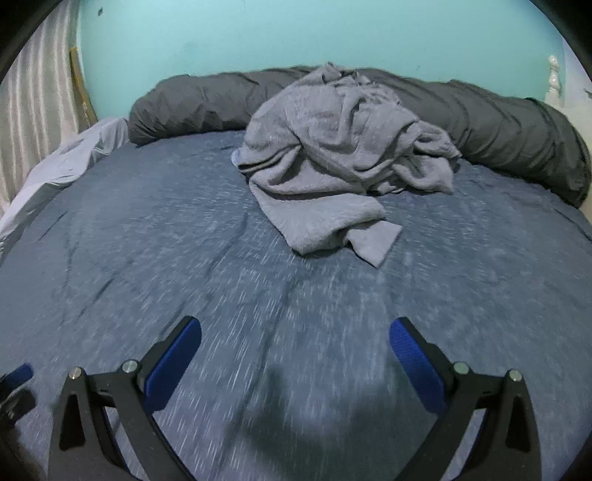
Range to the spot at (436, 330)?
~18.2 cm
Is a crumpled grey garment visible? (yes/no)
yes
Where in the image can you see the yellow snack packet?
I can't see the yellow snack packet here.
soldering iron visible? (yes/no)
no
